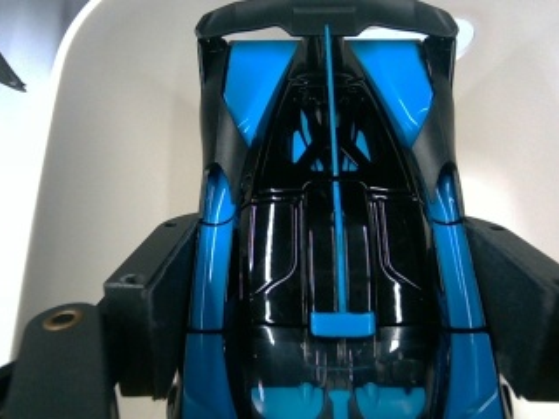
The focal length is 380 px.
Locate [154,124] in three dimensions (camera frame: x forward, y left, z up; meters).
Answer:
(0.263, 0.086, 0.058)

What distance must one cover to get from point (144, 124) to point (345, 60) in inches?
8.10

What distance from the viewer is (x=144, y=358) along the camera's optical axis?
0.222 ft

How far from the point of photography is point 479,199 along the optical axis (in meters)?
0.225

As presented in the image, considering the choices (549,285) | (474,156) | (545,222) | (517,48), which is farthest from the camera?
(517,48)

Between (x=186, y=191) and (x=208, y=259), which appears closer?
(x=208, y=259)

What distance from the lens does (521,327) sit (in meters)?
0.067

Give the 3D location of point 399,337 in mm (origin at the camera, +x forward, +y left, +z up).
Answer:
(76, -24, -26)

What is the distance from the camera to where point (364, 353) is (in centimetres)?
7.6

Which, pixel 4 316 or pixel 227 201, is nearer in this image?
pixel 227 201

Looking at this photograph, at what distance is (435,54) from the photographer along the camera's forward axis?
84 mm

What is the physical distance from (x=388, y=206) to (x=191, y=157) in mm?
197

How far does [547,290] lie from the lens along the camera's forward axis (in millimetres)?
61

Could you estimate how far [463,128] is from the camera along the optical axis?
243 millimetres

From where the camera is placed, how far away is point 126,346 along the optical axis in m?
0.067

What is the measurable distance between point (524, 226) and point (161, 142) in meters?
0.235
